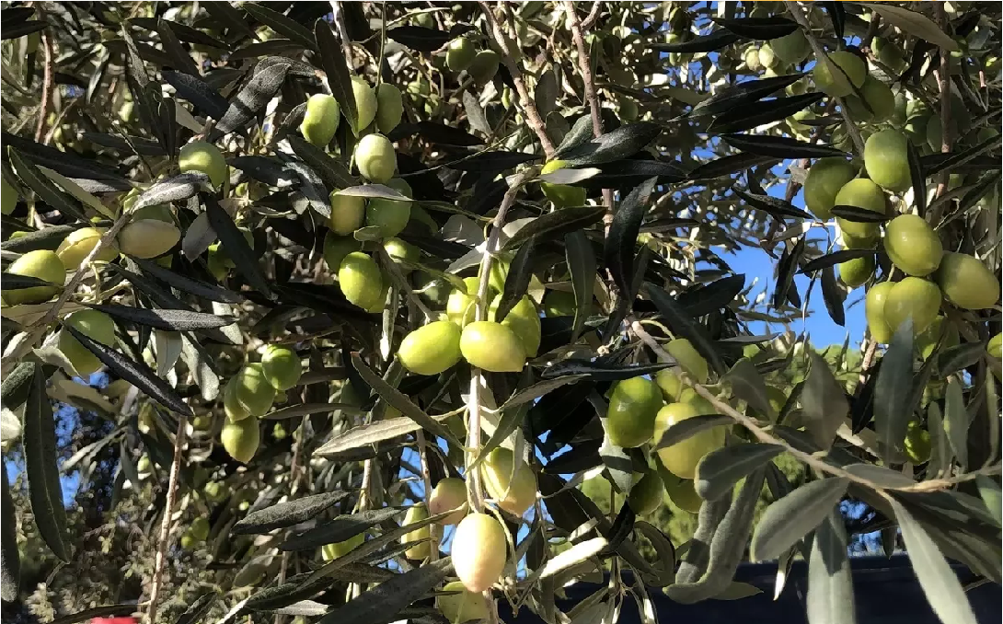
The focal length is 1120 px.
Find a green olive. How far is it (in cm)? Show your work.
Location: (688, 446)
Opposite edges: (678, 402), (692, 478)
Size in pixels = sqrt((692 - 678)^2 + (478 - 402)^2) = 77 px
Physical size: about 2.3 cm
Depth = focal length * physical size / size in pixels = 1120 * 2.3 / 77 = 33.5 cm
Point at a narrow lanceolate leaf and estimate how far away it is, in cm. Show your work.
Location: (43, 469)
Opposite edges: (35, 367), (59, 558)
Size in pixels = sqrt((59 - 35)^2 + (558 - 367)^2) = 193 px
Physical size: about 6.3 cm
Depth = focal length * physical size / size in pixels = 1120 * 6.3 / 193 = 36.6 cm
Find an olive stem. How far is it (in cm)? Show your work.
Location: (788, 446)
Opposite edges: (631, 326), (995, 474)
Size in pixels = sqrt((995 - 631)^2 + (474 - 326)^2) = 393 px
Physical size: about 11.5 cm
Depth = focal length * physical size / size in pixels = 1120 * 11.5 / 393 = 32.8 cm
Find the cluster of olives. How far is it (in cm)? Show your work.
Location: (256, 398)
Opposite edges: (226, 452), (284, 347)
Size in pixels = sqrt((284 - 226)^2 + (452 - 347)^2) = 120 px
Physical size: about 5.0 cm
Depth = focal length * physical size / size in pixels = 1120 * 5.0 / 120 = 46.7 cm
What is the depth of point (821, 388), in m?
0.320
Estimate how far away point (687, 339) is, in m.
0.378
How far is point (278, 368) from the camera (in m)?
0.467
